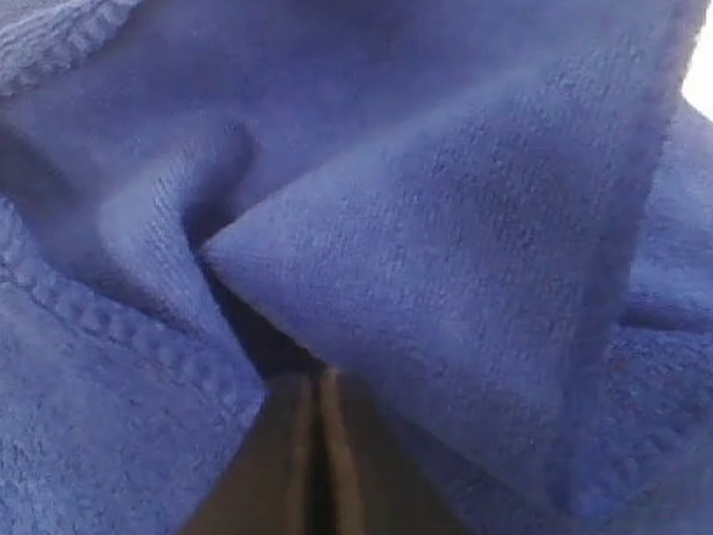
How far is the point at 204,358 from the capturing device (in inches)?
5.96

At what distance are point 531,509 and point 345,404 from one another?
7.4 centimetres

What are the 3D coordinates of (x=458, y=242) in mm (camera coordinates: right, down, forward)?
(16, -4, 137)

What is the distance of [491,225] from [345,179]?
2.5 centimetres

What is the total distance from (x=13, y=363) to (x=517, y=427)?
0.094 meters

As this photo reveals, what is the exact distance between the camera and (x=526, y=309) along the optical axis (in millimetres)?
135

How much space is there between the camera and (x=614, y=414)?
0.165 m

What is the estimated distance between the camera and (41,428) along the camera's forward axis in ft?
0.532

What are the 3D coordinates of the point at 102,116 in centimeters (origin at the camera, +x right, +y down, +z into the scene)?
(-5.0, -3.0, 16.6)

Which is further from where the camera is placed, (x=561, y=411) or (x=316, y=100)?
(x=316, y=100)

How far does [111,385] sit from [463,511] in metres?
0.069

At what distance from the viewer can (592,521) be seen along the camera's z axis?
0.539 ft

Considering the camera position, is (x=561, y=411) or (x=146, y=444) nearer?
(x=561, y=411)

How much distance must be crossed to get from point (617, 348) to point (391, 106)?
0.212 feet

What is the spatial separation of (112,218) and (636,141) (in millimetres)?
93

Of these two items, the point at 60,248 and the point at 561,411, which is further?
the point at 60,248

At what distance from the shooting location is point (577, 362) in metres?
0.134

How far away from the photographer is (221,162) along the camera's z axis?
0.169 m

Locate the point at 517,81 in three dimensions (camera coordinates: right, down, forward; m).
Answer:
(0.026, -0.030, 0.138)

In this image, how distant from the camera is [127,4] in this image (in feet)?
0.506

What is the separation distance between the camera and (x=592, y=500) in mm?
159
